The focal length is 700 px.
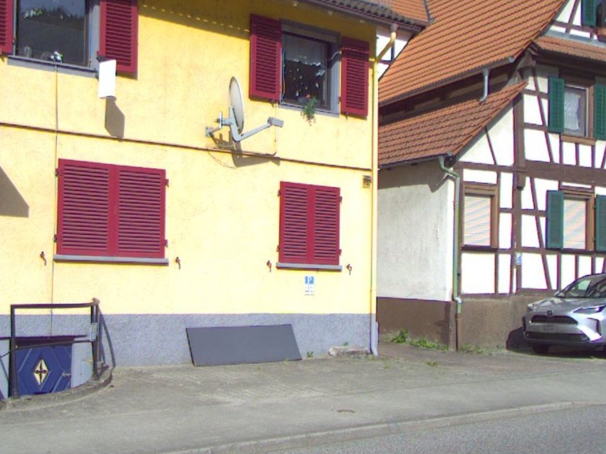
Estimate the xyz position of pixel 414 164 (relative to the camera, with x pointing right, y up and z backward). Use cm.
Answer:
(231, 126, -1570)

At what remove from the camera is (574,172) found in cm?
1720

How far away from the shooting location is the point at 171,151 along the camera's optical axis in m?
10.3

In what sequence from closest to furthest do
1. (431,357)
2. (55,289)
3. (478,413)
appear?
(478,413) < (55,289) < (431,357)

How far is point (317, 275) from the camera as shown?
39.1 feet

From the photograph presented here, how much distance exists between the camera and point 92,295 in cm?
941

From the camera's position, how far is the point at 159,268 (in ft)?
33.1

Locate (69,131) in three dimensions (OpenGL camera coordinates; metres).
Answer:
(-3.21, 1.28, -9.36)

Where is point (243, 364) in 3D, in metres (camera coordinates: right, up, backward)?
(-0.88, -1.93, -10.15)

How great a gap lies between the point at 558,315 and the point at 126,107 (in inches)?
352

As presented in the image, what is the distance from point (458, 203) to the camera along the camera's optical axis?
1525 cm

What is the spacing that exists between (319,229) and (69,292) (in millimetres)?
4459

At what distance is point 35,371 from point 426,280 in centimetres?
872

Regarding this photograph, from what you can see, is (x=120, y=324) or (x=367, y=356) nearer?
(x=120, y=324)

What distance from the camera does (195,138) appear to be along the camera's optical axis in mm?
10640

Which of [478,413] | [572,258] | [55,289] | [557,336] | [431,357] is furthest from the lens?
[572,258]

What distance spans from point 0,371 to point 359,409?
4687mm

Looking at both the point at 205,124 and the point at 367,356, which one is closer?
the point at 205,124

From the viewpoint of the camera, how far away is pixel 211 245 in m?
10.6

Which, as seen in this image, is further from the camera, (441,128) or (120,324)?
(441,128)

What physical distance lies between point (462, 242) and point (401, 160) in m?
2.19

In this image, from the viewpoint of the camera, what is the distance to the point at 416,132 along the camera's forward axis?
16398 millimetres

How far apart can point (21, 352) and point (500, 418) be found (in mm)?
6006
